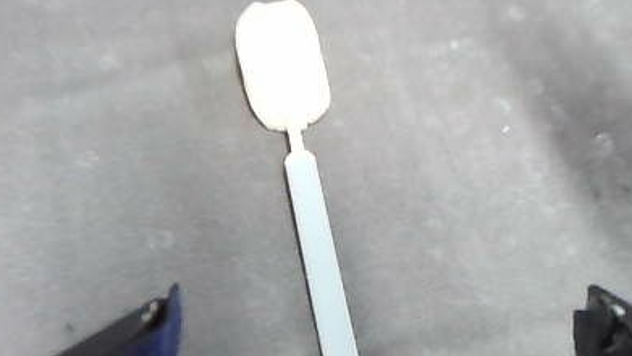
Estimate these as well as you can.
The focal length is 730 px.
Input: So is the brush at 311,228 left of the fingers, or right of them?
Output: left
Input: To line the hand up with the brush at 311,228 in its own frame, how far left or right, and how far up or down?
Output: 41mm left, then 109mm down
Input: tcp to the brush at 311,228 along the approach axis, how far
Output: 265mm
